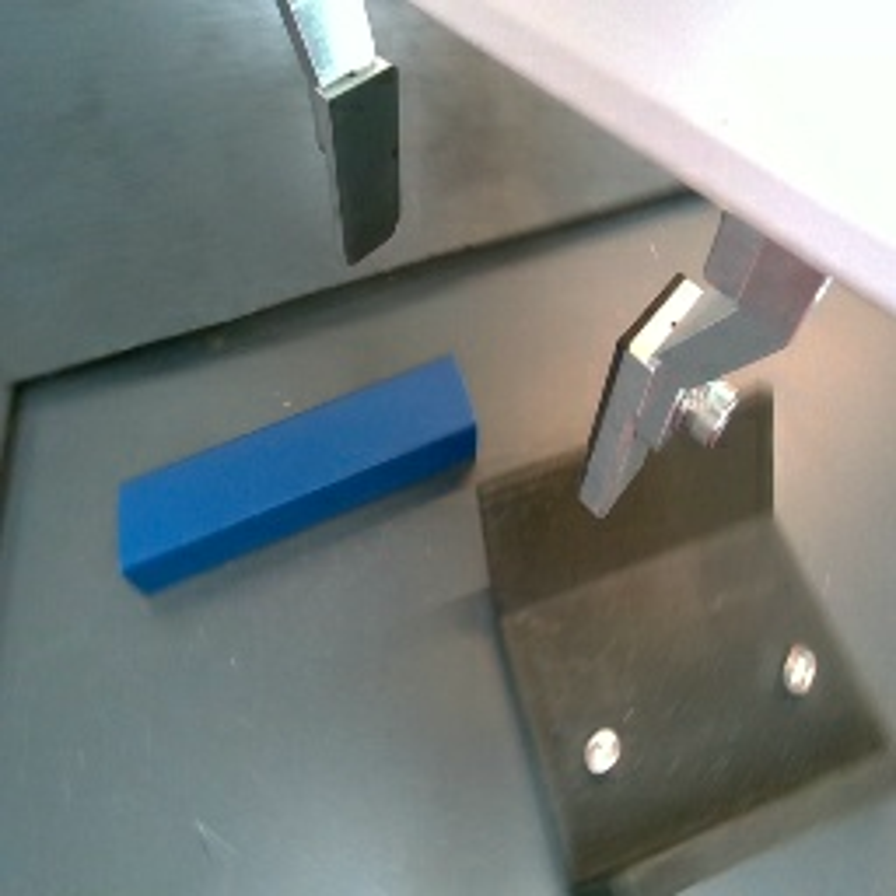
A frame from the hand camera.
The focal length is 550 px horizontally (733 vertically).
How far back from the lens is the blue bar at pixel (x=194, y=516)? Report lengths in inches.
about 8.6 inches
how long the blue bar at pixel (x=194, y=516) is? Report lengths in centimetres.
about 14.6 centimetres
